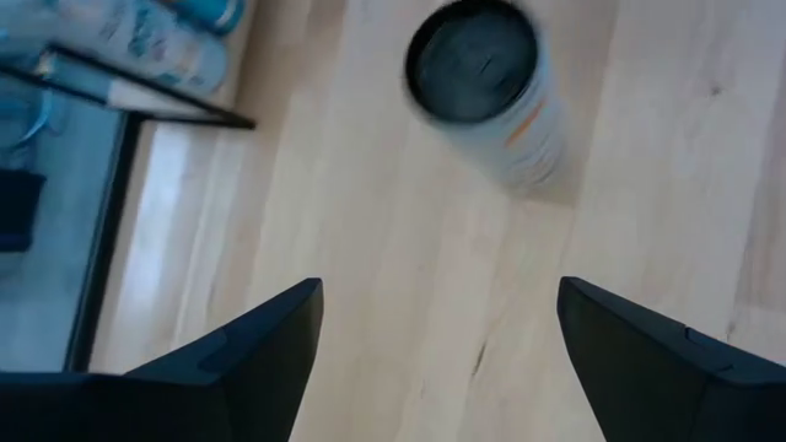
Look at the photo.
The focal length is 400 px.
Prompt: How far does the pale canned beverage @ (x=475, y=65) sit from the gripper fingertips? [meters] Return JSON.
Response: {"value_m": 0.110}

